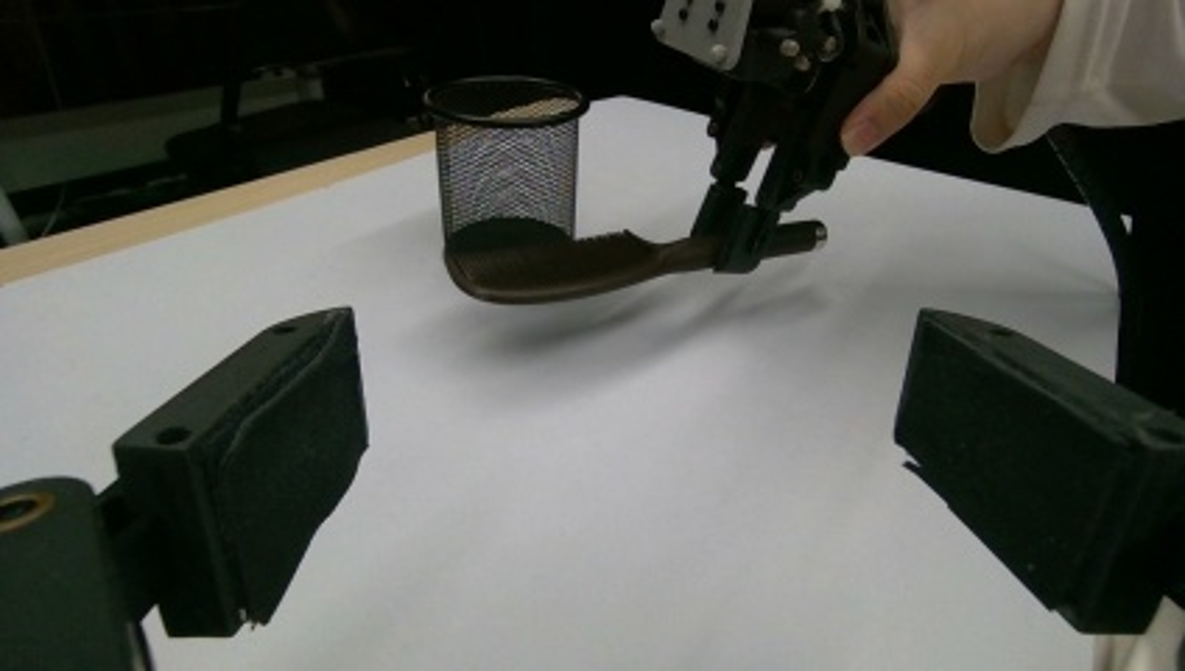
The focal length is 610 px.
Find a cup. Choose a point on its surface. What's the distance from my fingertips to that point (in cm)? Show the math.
Where the fingertips would meet: pixel (646, 346), depth ≈ 11.2 cm
Cup: pixel (504, 208), depth ≈ 32.9 cm
Forward = object depth − fingertip depth = 32.9 − 11.2 = 21.7 cm
Right of the fingertips ≈ -5.8 cm
Down from the fingertips ≈ -7.1 cm
Distance = √(forward² + right² + down²) = √(21.7² + (-5.8)² + (-7.1)²) = 23.6 cm
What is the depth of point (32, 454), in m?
0.240
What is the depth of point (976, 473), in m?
0.083
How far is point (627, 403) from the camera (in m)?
0.284
